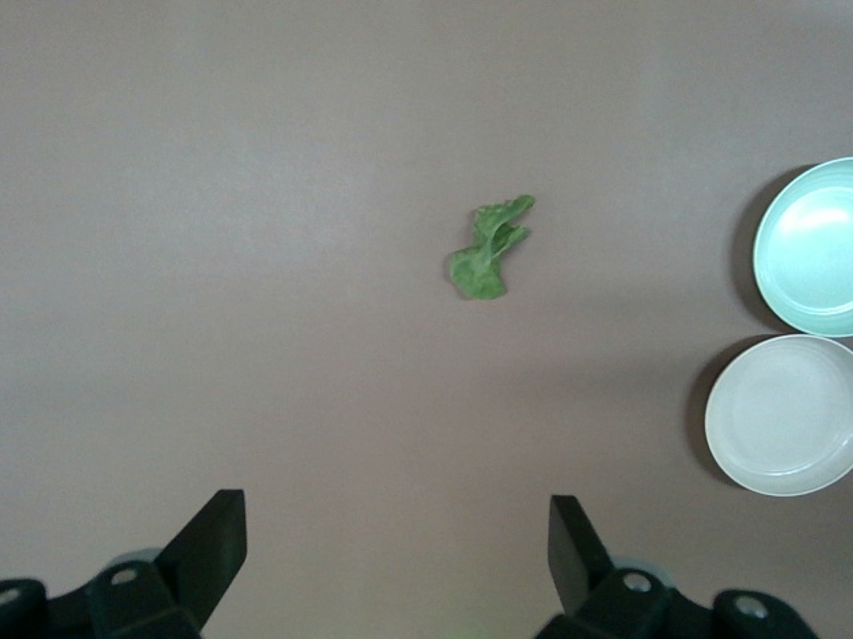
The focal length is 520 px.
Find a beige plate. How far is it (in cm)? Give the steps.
Pixel: (781, 414)
Edge pixels: (778, 337), (778, 495)
Size in pixels = 495 - 337 = 158 px
Real size: about 19.5 cm
Distance from the camera = focal length * real size / size in pixels = 520 * 19.5 / 158 = 64.2 cm
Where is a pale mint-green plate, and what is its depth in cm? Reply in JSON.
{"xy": [813, 246], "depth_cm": 58.6}
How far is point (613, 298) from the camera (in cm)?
61.0
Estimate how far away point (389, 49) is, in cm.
57.4
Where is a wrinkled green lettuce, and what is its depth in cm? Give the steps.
Pixel: (487, 249)
Edge pixels: (468, 298), (506, 202)
Size in pixels = sqrt((506 - 468)^2 + (298 - 202)^2) = 103 px
Real size: about 11.7 cm
Distance from the camera = focal length * real size / size in pixels = 520 * 11.7 / 103 = 59.1 cm
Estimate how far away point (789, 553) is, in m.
0.652
